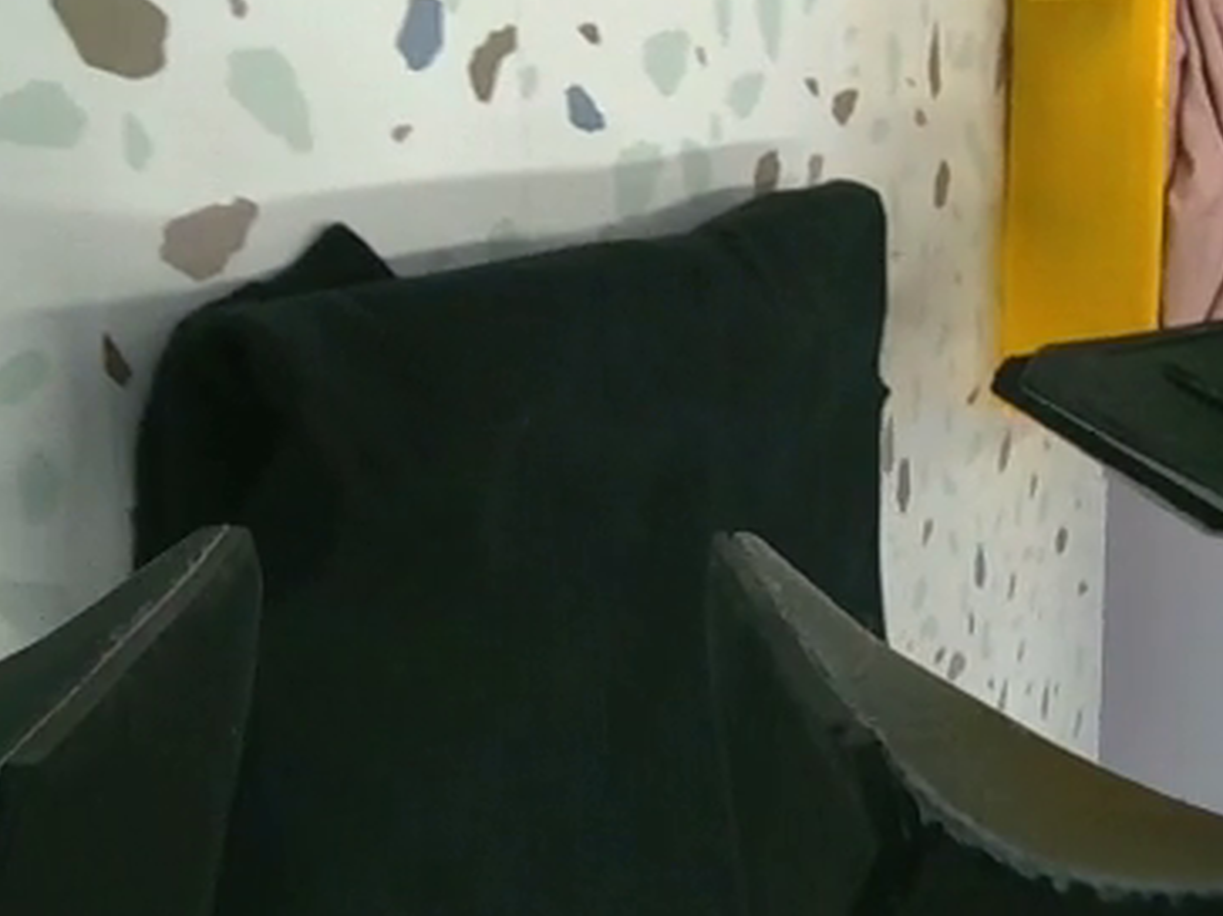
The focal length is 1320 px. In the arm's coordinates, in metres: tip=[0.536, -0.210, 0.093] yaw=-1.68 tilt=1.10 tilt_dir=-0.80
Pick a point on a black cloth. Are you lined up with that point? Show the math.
Black cloth: at (480, 910)
Spot straight below the gripper: (55, 464)
Offset right in the picture ~ 0.072 m
Offset up in the picture ~ -0.095 m
Picture right, in the arm's axes = (cos(yaw), sin(yaw)) = (cos(-1.68), sin(-1.68)) = (-0.109, -0.994)
Picture up, in the arm's axes = (-sin(yaw), cos(yaw)) = (0.994, -0.109)
Move = offset right * picture right + offset up * picture up = 0.072 * (-0.109, -0.994) + (-0.095) * (0.994, -0.109) = (-0.102, -0.061) m
Goal = tip + move = (0.536, -0.210) + (-0.102, -0.061) = (0.434, -0.271) m
Length of the move = sqrt((-0.102)**2 + (-0.061)**2) = 0.119 m
Lined up (within 0.02 m)? 0.119 >= 0.02, so no
